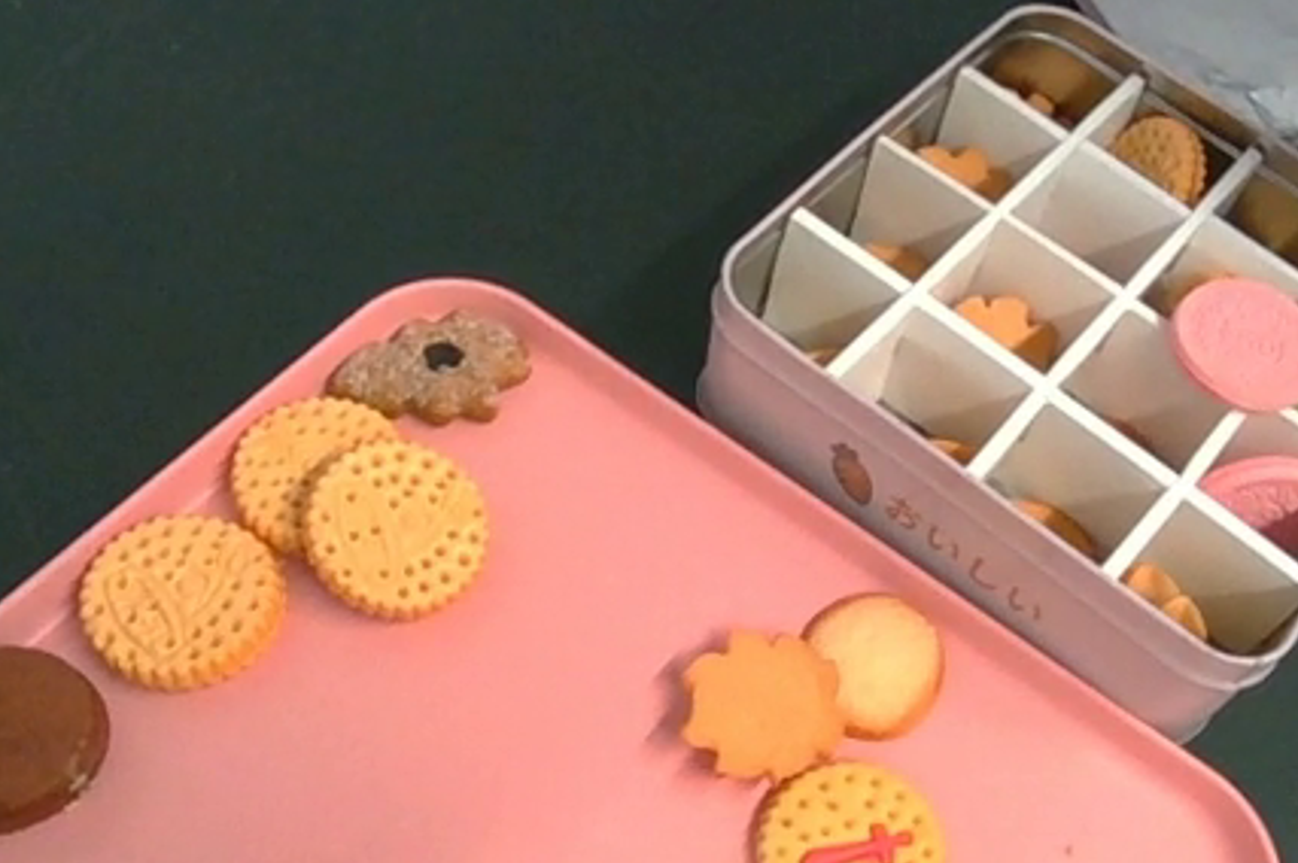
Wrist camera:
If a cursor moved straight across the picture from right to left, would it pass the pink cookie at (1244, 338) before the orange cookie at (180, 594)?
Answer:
yes
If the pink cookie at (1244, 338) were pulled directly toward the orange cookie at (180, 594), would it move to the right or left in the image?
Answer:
left
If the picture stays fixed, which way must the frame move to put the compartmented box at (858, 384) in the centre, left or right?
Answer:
right
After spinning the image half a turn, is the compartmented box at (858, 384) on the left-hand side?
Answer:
yes
